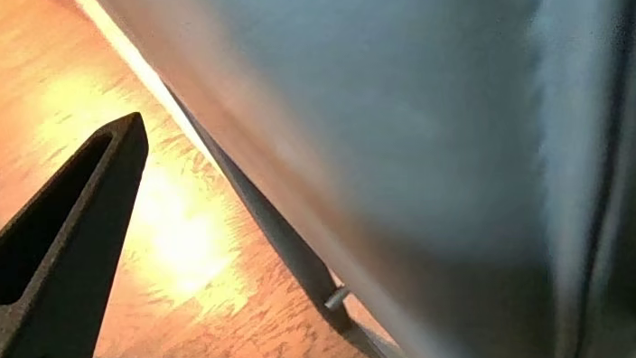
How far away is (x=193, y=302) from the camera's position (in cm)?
91.7

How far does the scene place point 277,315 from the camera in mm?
857

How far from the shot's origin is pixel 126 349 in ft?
2.98

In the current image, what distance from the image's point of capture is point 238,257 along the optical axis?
93.8 cm
